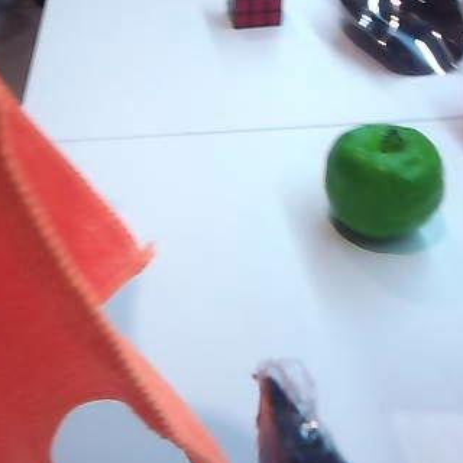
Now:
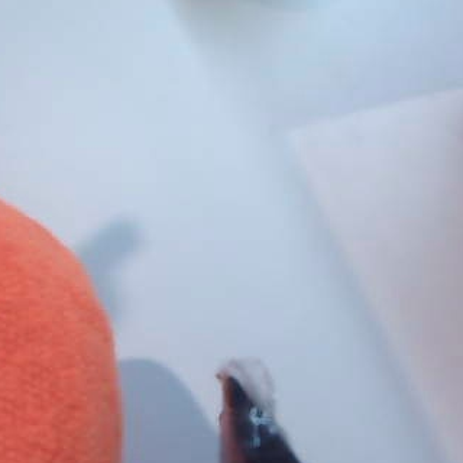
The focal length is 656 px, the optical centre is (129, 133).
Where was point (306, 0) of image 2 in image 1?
[424, 294]
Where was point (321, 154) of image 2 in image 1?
[423, 444]
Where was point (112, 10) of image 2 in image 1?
[250, 255]
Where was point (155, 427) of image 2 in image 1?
out of view
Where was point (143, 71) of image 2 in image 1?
[271, 318]
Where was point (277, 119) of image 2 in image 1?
[386, 398]
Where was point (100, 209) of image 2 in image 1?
[216, 436]
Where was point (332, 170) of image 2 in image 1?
[431, 462]
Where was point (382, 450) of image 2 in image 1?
out of view
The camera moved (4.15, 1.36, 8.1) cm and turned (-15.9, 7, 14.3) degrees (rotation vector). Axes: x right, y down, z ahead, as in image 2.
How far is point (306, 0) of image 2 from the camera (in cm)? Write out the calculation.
Match in image 1: (424, 294)
Lens distortion: small
Without the rotation = (424, 294) rotated by (15.9, -7, -14.3) degrees = (336, 44)
Parallax in y = 44 - 0 = 44 px
Pixels from centre = 44 - 133 = -89 px
Depth = (focal length * move down - pixels from centre * move ahead) / parallax = (656 * 1.36 - (-89) * 8.1) / 44 = (892.16 - (-720.9)) / 44 = 1613.06 / 44 = 36.7 cm
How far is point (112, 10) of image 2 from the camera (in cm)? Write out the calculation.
Match in image 1: (250, 255)
Lens distortion: small
Without the rotation = (250, 255) rotated by (15.9, -7, -14.3) degrees = (171, 50)
Parallax in x = 171 - 112 = 59 px
Pixels from centre = 171 - 129 = 42 px
Depth = (focal length * move right - pixels from centre * move ahead) / parallax = (656 * 4.15 - 42 * 8.1) / 59 = (2722.4 - 340.2) / 59 = 2382.2 / 59 = 40.4 cm
